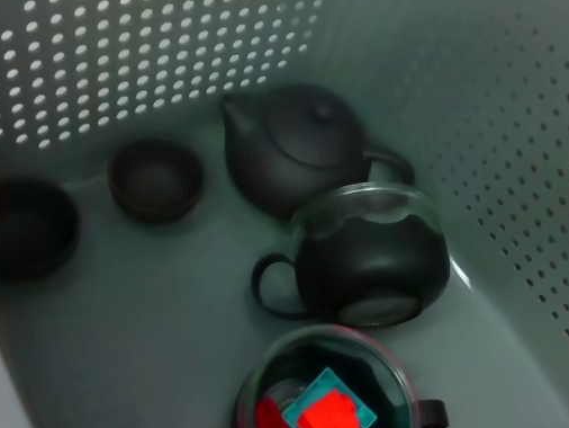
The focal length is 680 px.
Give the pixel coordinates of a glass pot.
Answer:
[371, 256]

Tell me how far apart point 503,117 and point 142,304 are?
0.200m

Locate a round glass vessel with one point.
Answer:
(387, 397)

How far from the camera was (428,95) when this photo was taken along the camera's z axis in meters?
0.367

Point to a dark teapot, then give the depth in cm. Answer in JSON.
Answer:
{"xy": [292, 150], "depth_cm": 34.9}

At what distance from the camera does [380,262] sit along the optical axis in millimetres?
310

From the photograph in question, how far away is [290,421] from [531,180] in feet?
0.535

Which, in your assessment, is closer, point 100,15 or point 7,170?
point 100,15

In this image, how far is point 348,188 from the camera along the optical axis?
328 mm

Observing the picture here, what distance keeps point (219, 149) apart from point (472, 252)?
155mm

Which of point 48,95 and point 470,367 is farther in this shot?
point 470,367

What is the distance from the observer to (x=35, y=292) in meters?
0.333

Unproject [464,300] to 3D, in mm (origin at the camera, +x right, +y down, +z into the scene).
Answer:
(103, 49, 387)

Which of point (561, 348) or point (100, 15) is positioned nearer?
point (100, 15)

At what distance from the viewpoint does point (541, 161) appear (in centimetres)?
32.2

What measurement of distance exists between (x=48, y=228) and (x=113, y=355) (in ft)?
0.233

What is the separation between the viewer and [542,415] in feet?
1.182

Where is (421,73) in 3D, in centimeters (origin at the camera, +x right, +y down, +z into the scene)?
(7.4, -7.6, 36.6)

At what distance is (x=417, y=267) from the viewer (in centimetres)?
31.2

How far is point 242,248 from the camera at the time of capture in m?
0.362
